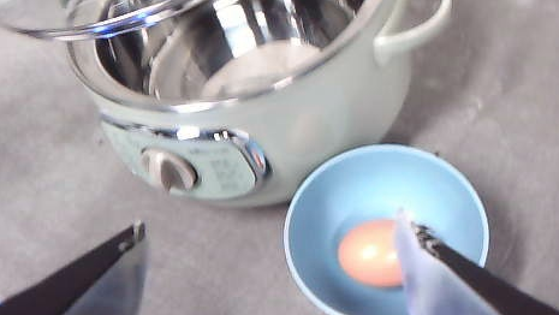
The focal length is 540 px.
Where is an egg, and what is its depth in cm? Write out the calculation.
Location: (372, 253)
Opposite edges: (364, 222), (372, 287)
Span in pixels = √((372 − 364)² + (287 − 222)²) = 65 px
True span ≈ 4.0 cm
Distance = focal length × true span ÷ span in pixels = 540 × 4.0 ÷ 65 = 33.2 cm
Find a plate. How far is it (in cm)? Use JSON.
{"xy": [423, 194], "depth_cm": 36.2}
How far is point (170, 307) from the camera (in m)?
0.385
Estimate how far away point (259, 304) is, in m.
0.371
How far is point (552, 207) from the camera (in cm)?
36.6
